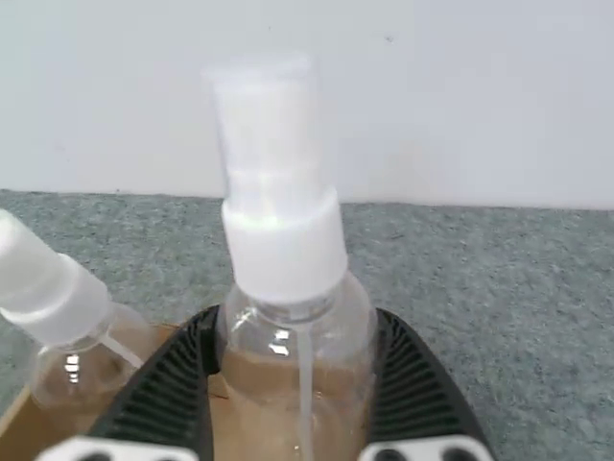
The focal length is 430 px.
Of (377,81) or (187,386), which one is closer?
(187,386)

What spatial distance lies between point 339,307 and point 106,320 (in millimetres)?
108

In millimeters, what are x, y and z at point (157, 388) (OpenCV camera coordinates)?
(-34, 34, 94)

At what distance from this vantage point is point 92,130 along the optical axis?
1.270 ft

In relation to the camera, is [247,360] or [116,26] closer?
[247,360]

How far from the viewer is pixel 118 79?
0.356 meters

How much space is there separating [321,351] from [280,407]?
0.020 meters

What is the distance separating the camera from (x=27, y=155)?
1.312ft

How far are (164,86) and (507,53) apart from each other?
0.873 ft

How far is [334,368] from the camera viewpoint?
110 millimetres

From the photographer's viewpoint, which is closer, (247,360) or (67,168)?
(247,360)

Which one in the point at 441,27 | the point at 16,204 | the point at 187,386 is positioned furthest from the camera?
the point at 16,204

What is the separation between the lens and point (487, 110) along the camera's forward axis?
1.140 ft

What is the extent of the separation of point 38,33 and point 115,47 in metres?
0.059

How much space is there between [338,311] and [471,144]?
0.307 m

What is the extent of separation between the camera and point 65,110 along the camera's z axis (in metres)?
0.374

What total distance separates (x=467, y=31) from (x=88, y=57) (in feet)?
0.947

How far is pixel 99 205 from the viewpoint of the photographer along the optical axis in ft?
1.428

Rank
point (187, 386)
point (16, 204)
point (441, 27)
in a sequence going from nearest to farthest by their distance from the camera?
point (187, 386), point (441, 27), point (16, 204)

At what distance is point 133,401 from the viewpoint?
3.51 inches

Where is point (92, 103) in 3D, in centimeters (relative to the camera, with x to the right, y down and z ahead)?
(-19.0, -11.0, 37.1)

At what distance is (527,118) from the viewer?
35.0 centimetres

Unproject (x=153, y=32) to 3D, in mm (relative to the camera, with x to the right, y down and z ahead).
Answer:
(-120, -148, 323)
